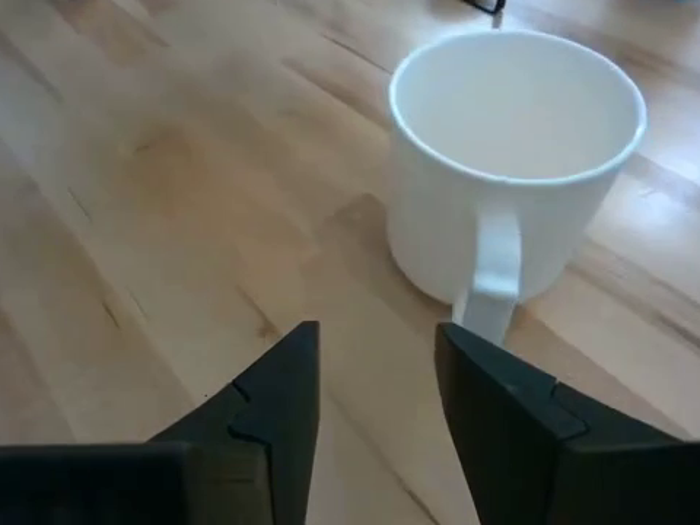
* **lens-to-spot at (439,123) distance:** 7.9 in
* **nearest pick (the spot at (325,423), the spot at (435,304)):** the spot at (325,423)
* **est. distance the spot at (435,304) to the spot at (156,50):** 11.1 in
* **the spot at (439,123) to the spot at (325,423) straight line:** 5.2 in
